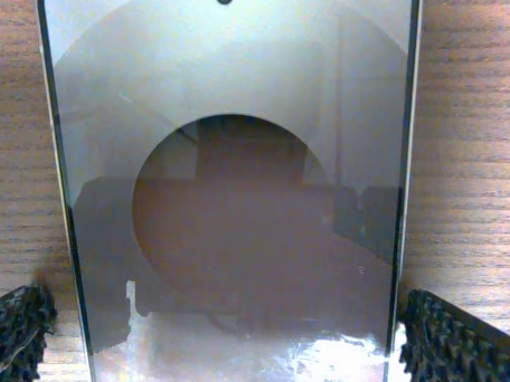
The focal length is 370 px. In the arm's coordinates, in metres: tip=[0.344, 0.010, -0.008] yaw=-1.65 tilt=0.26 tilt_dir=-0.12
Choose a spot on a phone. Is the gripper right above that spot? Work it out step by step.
Phone: pixel (233, 82)
Spot straight below the gripper: (230, 309)
Error right in the picture ≈ 0.000 m
Error up in the picture ≈ 0.057 m
Picture right, in the arm's axes = (cos(yaw), sin(yaw)) = (cos(-1.65), sin(-1.65)) = (-0.079, -0.997)
Picture up, in the arm's axes = (-sin(yaw), cos(yaw)) = (0.997, -0.079)
Move = error right × picture right + error up × picture up = 0.000 × (-0.079, -0.997) + 0.057 × (0.997, -0.079) = (0.057, -0.005) m
New position = tip + move = (0.344, 0.010) + (0.057, -0.005) = (0.401, 0.005) m
Distance to move = √(0.057² + (-0.005)²) = 0.057 m
Lined up (within 0.02 m)? 0.057 ≥ 0.02, so no
